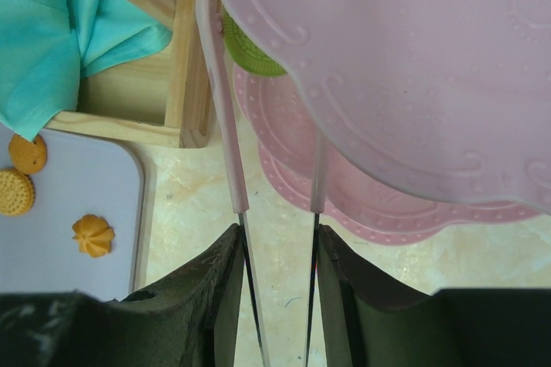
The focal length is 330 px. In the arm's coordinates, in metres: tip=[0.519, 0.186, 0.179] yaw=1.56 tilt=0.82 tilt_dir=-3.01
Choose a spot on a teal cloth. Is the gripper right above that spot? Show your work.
Teal cloth: at (43, 41)
Where the gripper would land: (311, 199)
Error right in the image ≈ -0.225 m
Error up in the image ≈ 0.133 m
Image right, in the arm's axes = (cos(yaw), sin(yaw)) = (cos(1.56), sin(1.56)) = (0.011, 1.000)
Image up, in the arm's axes = (-sin(yaw), cos(yaw)) = (-1.000, 0.011)
Move = error right · image right + error up · image up = -0.225 · (0.011, 1.000) + 0.133 · (-1.000, 0.011) = (-0.135, -0.224) m
Target = tip + move = (0.519, 0.186) + (-0.135, -0.224) = (0.384, -0.038) m
Distance to move = √((-0.135)² + (-0.224)²) = 0.262 m
Lined up (within 0.02 m)? 0.262 ≥ 0.02, so no
